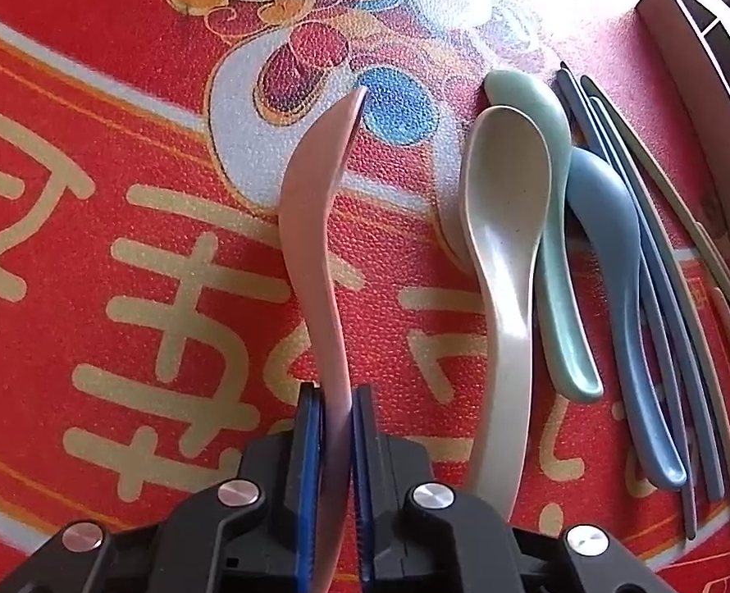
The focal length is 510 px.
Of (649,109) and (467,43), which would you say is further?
(649,109)

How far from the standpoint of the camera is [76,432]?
0.11 meters

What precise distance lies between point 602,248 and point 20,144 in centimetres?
20.5

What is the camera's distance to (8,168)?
0.394 feet

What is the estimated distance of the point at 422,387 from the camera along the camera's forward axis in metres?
0.14

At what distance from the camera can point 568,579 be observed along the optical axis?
0.198 ft

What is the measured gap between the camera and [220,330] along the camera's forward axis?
0.13m

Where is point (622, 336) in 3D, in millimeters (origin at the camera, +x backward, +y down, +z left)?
(-174, 16, -98)

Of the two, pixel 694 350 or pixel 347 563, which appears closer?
pixel 347 563

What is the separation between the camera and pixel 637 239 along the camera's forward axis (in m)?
0.18

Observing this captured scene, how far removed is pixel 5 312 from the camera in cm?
10.9

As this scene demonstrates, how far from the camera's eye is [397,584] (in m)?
0.07

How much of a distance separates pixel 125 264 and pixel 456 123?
132mm

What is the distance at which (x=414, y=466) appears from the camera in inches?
3.56

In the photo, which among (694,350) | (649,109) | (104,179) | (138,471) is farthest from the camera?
(649,109)

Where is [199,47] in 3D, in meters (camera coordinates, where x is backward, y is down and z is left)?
(-0.158, -0.089, 0.058)

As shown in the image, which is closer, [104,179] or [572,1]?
[104,179]

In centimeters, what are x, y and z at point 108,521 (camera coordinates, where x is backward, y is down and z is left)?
(-10.4, 5.6, 6.1)

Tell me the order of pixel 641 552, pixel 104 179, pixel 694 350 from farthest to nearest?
pixel 694 350, pixel 641 552, pixel 104 179

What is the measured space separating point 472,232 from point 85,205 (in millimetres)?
116

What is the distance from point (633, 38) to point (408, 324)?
0.975 ft

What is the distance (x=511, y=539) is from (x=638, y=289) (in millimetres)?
145

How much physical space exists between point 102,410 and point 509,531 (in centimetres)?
9.7
